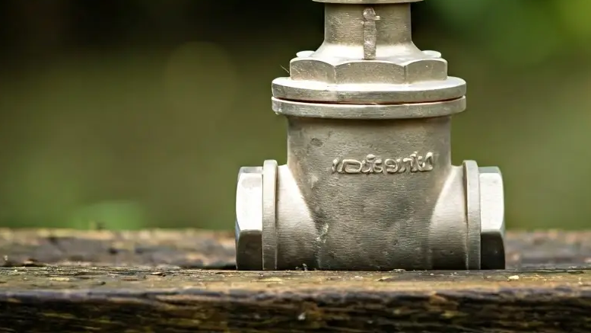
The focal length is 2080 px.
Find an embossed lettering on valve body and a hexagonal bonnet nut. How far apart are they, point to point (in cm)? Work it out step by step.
Embossed lettering on valve body: at (384, 164), depth ≈ 61.9 cm
Hexagonal bonnet nut: at (370, 70), depth ≈ 62.0 cm
Difference in the image plane ≈ 2.8 cm
Depth difference = 62.0 - 61.9 = 0.1 cm
Distance = √(difference in the image plane² + depth difference²) = √(2.8² + 0.1²) = 2.8 cm
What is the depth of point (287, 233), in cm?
62.3
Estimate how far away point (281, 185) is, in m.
0.629
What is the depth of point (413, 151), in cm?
62.4
